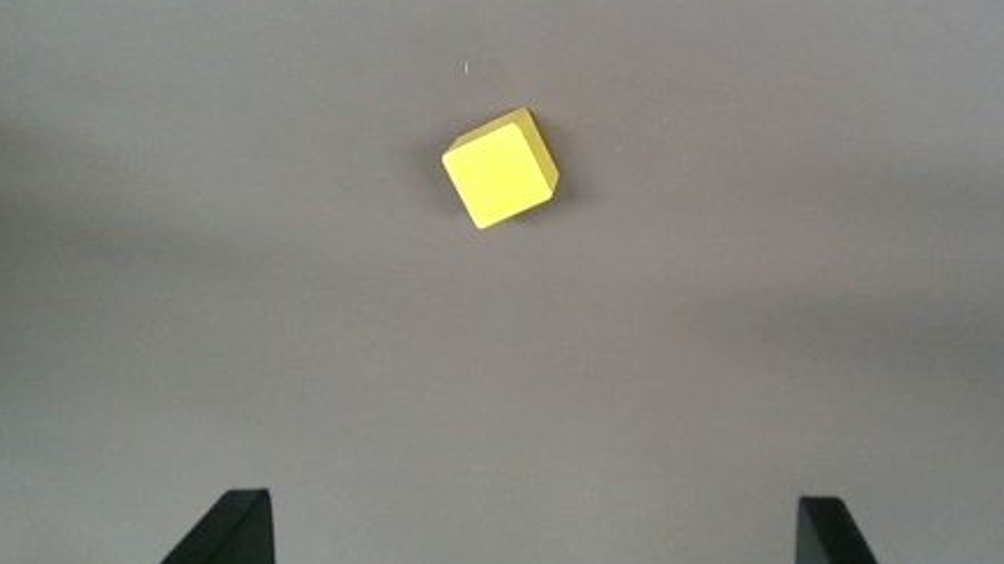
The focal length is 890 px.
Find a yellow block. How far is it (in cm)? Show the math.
Position in the image: (500, 169)
Edges: (482, 128), (521, 211)
Size in the image = √((521 - 482)² + (211 - 128)²) = 92 px
Actual size ≈ 5.3 cm
Depth = focal length × actual size / size in the image = 890 × 5.3 / 92 = 51.3 cm
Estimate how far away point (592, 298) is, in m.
0.586
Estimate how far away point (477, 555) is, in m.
0.642
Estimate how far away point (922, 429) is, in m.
0.601
